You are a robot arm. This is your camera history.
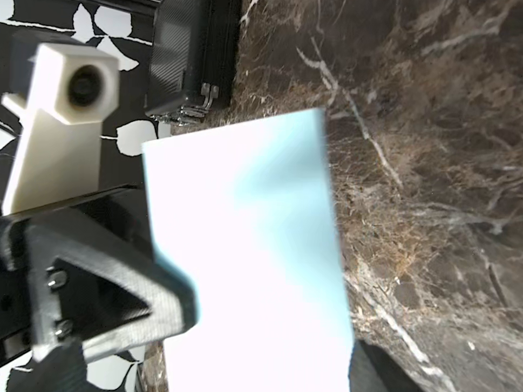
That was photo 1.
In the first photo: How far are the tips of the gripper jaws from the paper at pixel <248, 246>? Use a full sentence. Distance from the claw tips to the paper at pixel <248, 246> is estimated at 3.6 centimetres.
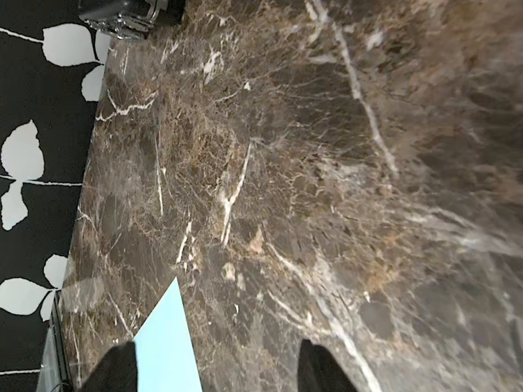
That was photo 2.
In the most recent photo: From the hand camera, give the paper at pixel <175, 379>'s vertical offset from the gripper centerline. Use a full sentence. In the end effector frame, the vertical misalignment between the approach axis and the paper at pixel <175, 379> is 19.4 centimetres down.
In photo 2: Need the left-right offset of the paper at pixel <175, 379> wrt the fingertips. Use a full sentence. Relative to the jaws, the side-to-side position of the paper at pixel <175, 379> is 3.1 centimetres left.
